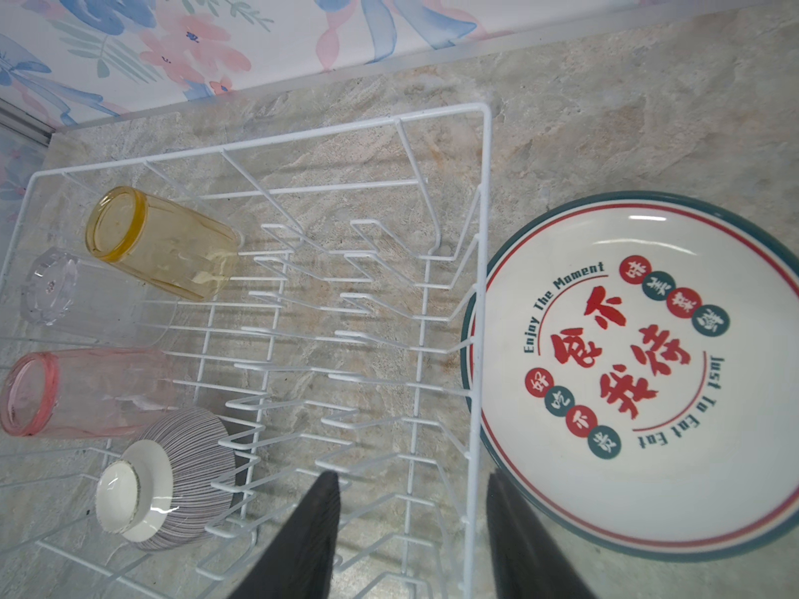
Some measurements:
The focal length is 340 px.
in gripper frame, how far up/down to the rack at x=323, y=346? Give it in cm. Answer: Down by 9.6 centimeters
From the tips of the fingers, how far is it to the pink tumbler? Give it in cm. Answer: 33.7 centimeters
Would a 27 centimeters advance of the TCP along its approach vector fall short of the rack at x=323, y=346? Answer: No
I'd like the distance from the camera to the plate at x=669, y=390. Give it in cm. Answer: 20.5 centimeters
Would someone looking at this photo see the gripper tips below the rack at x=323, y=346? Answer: Yes
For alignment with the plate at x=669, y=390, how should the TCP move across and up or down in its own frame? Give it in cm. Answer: Right by 16.0 centimeters and down by 5.1 centimeters
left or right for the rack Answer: Left
